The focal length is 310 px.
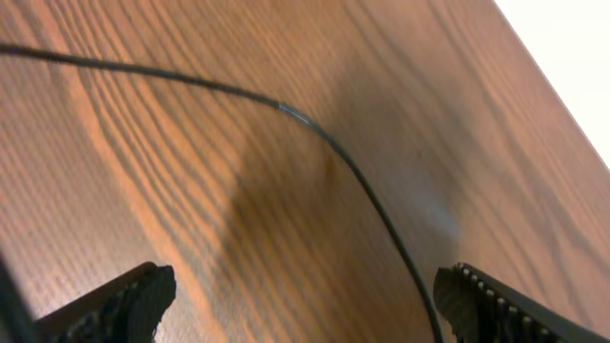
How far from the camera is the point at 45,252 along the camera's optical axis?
15.7 cm

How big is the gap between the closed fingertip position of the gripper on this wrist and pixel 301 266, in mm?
98

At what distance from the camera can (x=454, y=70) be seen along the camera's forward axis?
0.261 m

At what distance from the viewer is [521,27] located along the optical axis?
0.289 metres

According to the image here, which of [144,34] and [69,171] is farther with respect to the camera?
[144,34]

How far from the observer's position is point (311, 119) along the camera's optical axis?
0.214 m

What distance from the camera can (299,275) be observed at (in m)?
0.188

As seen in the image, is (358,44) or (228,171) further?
(358,44)

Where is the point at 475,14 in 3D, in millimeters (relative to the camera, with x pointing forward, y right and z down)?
(285, 156, -146)

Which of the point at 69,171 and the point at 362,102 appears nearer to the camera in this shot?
the point at 69,171

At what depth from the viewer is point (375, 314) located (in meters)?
0.196

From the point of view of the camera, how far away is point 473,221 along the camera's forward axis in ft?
0.762

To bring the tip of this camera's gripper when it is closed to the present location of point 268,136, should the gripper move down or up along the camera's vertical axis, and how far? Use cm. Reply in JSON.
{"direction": "up", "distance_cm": 5.7}

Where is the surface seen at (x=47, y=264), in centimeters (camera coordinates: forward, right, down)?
(15.6, -13.2, 4.7)

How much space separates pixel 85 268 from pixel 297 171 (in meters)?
0.128

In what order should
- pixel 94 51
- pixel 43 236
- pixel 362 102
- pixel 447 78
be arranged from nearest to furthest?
pixel 43 236, pixel 94 51, pixel 362 102, pixel 447 78

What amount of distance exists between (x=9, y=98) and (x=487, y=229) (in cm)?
31.8

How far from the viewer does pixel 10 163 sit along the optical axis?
0.161m

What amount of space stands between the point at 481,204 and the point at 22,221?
29.2 cm

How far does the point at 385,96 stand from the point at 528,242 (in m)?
0.162

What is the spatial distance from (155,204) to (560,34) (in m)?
0.351

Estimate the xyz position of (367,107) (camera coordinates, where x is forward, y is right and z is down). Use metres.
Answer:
(0.229, 0.045, -0.048)

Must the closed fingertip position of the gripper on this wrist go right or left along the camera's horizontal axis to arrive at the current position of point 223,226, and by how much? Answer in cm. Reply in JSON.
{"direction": "left", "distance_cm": 4.8}

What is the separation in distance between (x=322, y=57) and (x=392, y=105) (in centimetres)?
6.3

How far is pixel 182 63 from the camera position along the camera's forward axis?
198mm

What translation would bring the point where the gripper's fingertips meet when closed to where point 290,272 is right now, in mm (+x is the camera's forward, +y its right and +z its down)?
(92, -9, 28)

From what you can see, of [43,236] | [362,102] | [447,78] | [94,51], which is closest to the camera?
[43,236]
